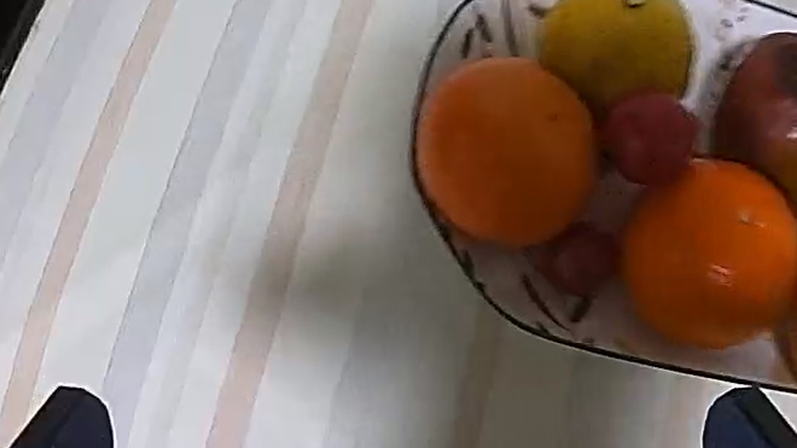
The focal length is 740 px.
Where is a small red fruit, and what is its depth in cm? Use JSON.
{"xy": [650, 134], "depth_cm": 22.8}
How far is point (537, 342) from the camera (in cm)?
26.1
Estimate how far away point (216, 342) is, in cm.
25.9
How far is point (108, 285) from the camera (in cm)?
26.5
